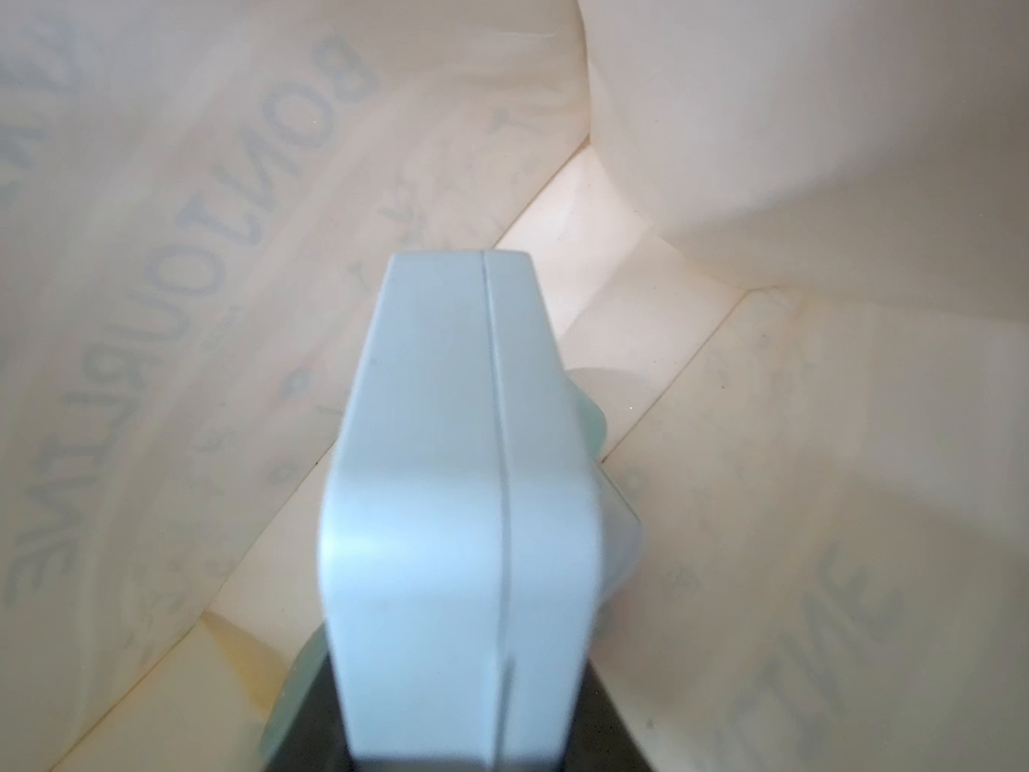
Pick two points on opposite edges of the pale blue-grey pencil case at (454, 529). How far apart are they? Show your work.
Physical size ≈ 3.1 cm
Edge pixels: (319, 529), (604, 529)
Size in the image = 604 − 319 = 285 px
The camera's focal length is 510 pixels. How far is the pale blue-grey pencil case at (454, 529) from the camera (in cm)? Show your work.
Depth = focal length × physical size / size in the image = 510 × 3.1 / 285 = 5.5 cm
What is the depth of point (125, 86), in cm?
12.6
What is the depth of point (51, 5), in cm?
10.9
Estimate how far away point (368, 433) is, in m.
0.06
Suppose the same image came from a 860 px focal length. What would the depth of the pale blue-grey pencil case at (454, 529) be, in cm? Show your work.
Depth = focal length × physical size / size in the image = 860 × 3.1 / 285 = 9.4 cm
